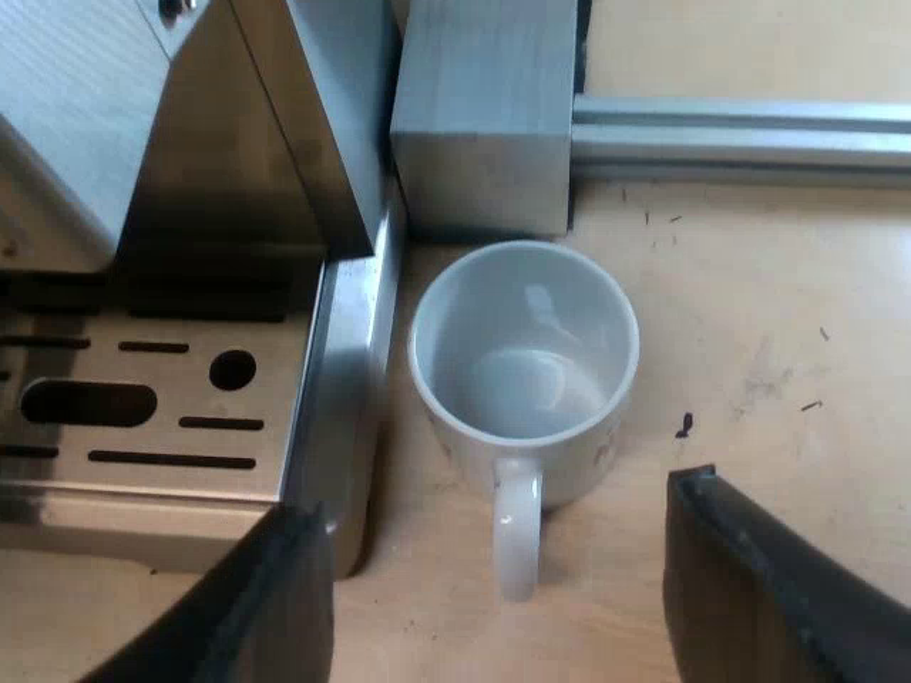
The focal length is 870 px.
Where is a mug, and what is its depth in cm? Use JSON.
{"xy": [523, 370], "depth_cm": 40.3}
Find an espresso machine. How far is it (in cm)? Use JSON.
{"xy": [256, 157], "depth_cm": 32.4}
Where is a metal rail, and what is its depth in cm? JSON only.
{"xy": [739, 135], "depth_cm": 42.2}
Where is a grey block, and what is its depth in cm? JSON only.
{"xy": [484, 114], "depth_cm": 37.6}
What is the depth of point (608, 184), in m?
0.453
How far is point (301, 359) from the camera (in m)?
0.361
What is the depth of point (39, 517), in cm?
34.5
